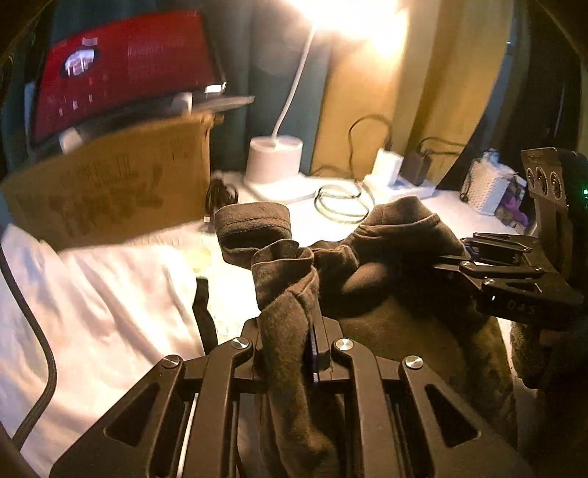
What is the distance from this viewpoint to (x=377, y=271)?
0.458ft

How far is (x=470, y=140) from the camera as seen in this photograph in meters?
0.37

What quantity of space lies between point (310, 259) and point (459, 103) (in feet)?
1.61

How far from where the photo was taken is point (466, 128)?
33.9cm

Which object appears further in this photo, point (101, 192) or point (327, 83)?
point (327, 83)

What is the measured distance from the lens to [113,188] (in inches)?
6.90

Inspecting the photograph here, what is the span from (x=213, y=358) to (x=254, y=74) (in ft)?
1.11

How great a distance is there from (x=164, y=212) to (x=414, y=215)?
9.98 inches

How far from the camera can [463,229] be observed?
36.7 cm

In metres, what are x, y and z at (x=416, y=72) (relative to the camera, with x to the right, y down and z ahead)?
(0.219, -0.302, 0.267)

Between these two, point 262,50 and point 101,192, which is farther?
point 262,50

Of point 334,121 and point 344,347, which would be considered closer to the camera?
point 344,347

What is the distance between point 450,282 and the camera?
13.8cm

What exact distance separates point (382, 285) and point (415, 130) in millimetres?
422

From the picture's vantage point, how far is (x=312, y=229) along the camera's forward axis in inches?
11.65

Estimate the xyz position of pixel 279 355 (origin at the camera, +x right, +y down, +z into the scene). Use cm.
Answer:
(-0.5, 4.2, 7.7)

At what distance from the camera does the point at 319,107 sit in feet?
1.04

